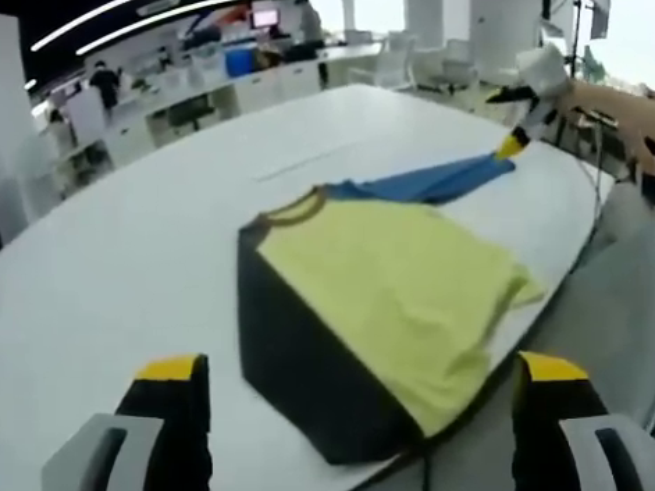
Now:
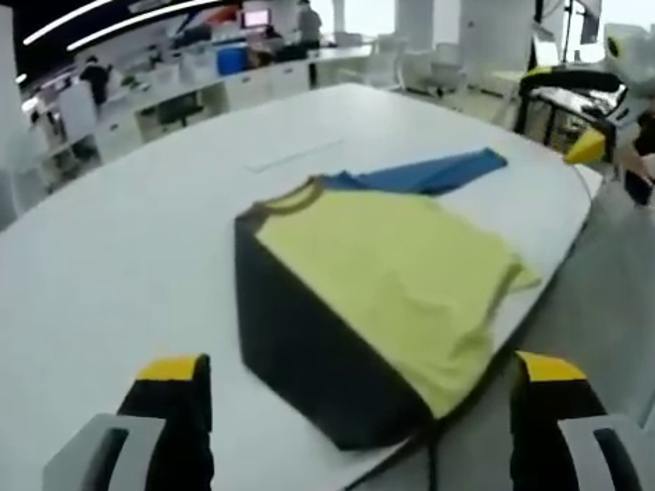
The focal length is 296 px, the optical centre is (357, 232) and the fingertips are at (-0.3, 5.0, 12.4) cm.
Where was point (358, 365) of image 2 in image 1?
[350, 382]
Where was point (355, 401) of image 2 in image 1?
[346, 417]
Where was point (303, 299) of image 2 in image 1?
[300, 315]
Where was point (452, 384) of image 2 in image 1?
[445, 403]
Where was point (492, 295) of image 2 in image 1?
[492, 312]
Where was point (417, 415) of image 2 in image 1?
[408, 433]
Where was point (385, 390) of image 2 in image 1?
[377, 407]
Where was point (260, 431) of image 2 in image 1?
[257, 442]
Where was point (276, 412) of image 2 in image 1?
[271, 423]
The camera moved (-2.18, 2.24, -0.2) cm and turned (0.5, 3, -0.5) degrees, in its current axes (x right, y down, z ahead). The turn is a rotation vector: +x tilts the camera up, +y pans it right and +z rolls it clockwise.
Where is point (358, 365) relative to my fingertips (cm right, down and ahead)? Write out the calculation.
Same point in image 1: (350, 382)
Lens distortion: noticeable, but triangulation still works here
Without the rotation = (350, 382) rotated by (-0.5, -3, 0.5) degrees = (333, 386)
Shift in x = 333 - 358 = -25 px
Pixels from centre = 333 - 357 = -24 px
Depth = (focal length · move right - pixels from centre · move ahead) / shift = (296 · (-2.18) - (-24) · (-0.2)) / (-25) = (-645.28 - 4.8) / (-25) = -650.08 / (-25) = 26.0 cm
Right of the camera ≈ 0.0 cm
Down from the camera ≈ 12.5 cm
Offset = (right, down, depth) - fingertips = (0.0, 12.5, 26.0) - (-0.3, 5.0, 12.4) = (0.3, 7.5, 13.6) cm
Between the fingers? no
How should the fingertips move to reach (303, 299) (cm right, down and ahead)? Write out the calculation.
Same point in image 1: (300, 315)
Lens distortion: small
Without the rotation = (300, 315) rotated by (-0.5, -3, 0.5) degrees = (283, 318)
Shift in x = 283 - 303 = -20 px
Pixels from centre = 283 - 357 = -74 px
Depth = (focal length · move right - pixels from centre · move ahead) / shift = (296 · (-2.18) - (-74) · (-0.2)) / (-20) = (-645.28 - 14.8) / (-20) = -660.08 / (-20) = 33.0 cm
Right of the camera ≈ -6.2 cm
Down from the camera ≈ 7.7 cm
Offset = (right, down, depth) - fingertips = (-6.2, 7.7, 33.0) - (-0.3, 5.0, 12.4) = (-5.9, 2.7, 20.6) cm
Between the fingers? no
